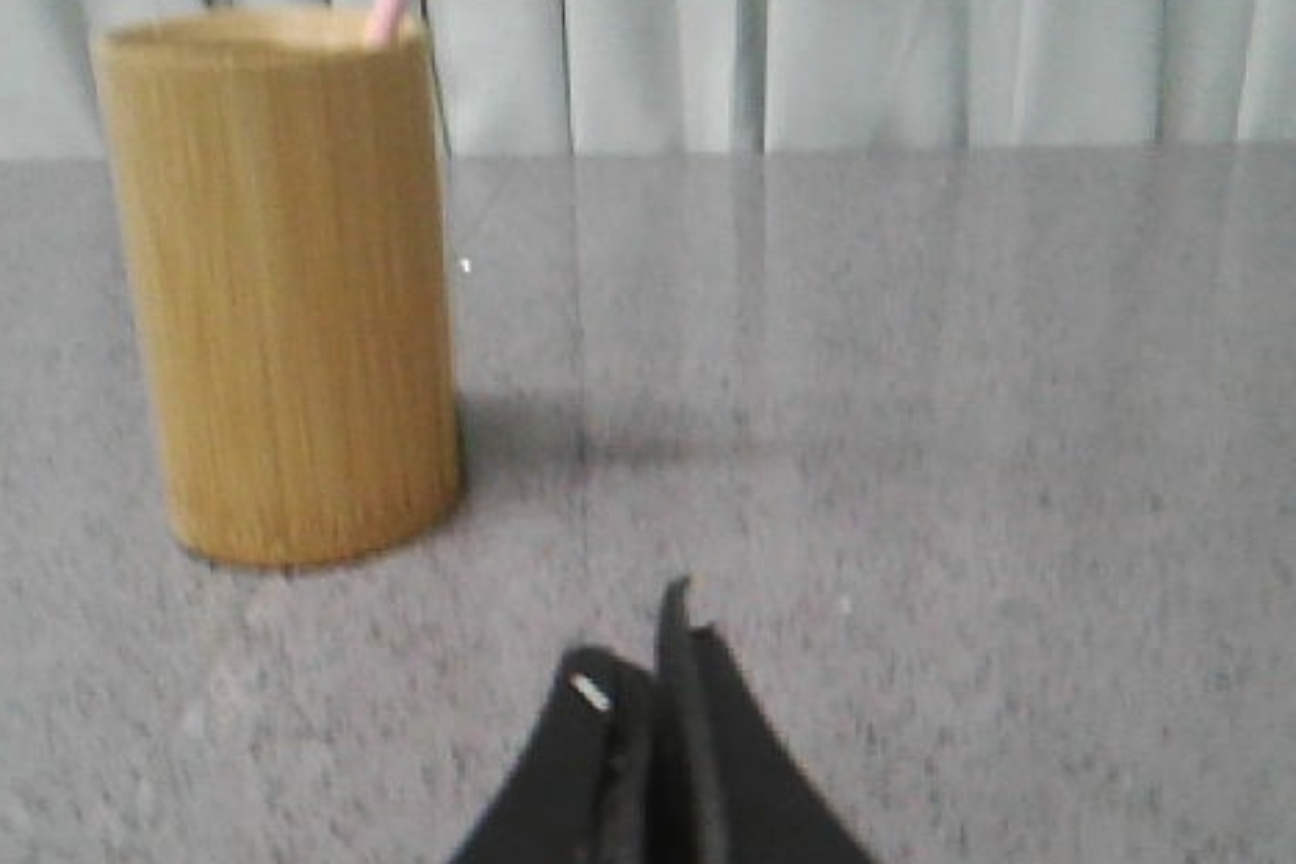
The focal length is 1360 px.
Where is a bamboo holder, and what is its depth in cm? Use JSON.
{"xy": [272, 142], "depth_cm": 31.3}
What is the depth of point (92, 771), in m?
0.284
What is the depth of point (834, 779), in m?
0.273
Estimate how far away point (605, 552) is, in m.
0.359
